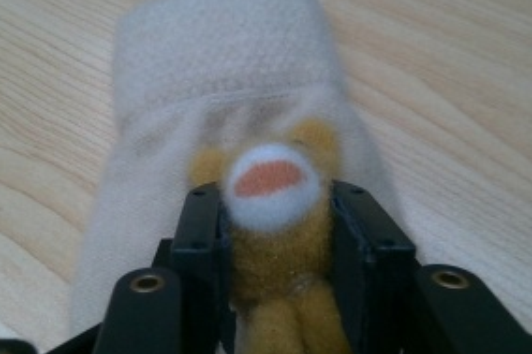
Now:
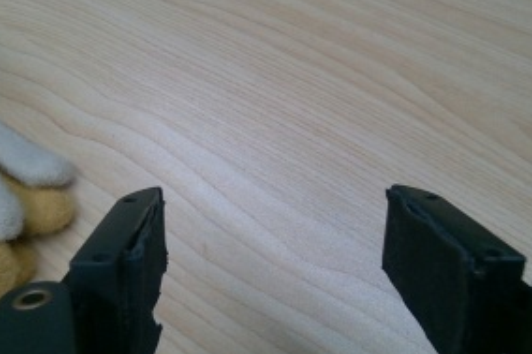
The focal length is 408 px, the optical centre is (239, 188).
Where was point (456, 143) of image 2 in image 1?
[518, 198]
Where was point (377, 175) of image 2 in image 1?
hidden
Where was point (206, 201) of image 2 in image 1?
hidden
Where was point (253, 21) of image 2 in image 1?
hidden
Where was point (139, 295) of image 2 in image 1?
on the gripper
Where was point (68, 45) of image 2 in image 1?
out of view
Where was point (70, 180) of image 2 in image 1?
out of view
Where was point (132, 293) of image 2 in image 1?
on the gripper
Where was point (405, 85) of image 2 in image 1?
[435, 102]
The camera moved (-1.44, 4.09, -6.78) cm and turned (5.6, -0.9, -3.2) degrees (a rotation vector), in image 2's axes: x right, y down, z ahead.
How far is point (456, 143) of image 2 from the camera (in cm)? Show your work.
In image 1: (518, 198)
Lens distortion: small
With the camera's turn undone = (518, 198) rotated by (-5.6, 0.9, 3.2) degrees = (528, 255)
Parallax in y = 255 - 143 = 112 px
Pixels from centre = 255 - 188 = 67 px
Depth = (focal length × move down - pixels from centre × move ahead) / parallax = (408 × 4.09 - 67 × (-6.78)) / 112 = (1668.72 - (-454.26)) / 112 = 2122.98 / 112 = 19.0 cm
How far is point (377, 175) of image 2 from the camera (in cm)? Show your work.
In image 1: hidden, so can't triangulate
Estimated depth ≈ 18.2 cm
